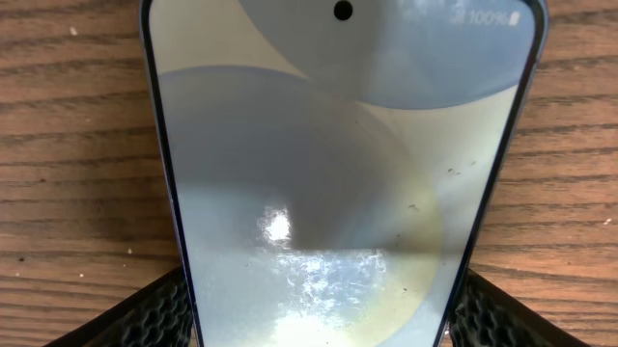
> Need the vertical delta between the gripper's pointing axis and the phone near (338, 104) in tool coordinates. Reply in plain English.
Aligning the fingers with the phone, as seen in the wrist camera, takes a vertical move of 5.7 cm up.
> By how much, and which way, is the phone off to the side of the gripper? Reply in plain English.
Measured left/right from the fingertips, the phone sits 0.7 cm right.
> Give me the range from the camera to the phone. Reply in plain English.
The distance between the camera and the phone comes out to 6.4 cm.
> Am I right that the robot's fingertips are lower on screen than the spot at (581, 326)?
No.
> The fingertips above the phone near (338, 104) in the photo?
No.
